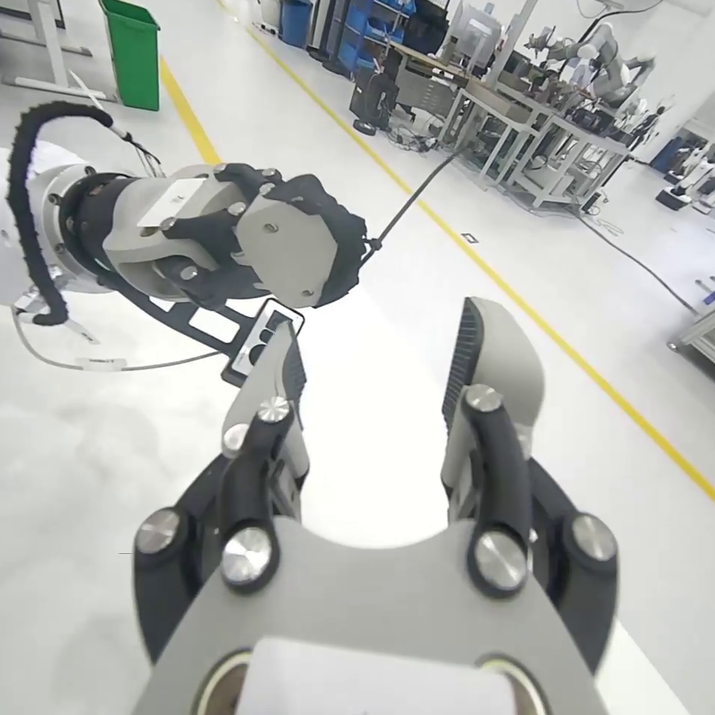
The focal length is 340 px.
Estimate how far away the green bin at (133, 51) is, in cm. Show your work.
Physical span ~ 26.4 cm
Opposite edges: (111, 56), (158, 46)
Span in pixels = sqrt((158 - 111)**2 + (56 - 46)**2) = 48 px
Depth = focal length * physical span / span in pixels = 340 * 26.4 / 48 = 187.0 cm
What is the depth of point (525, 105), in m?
3.469
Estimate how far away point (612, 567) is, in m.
0.062
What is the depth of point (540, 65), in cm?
343.8
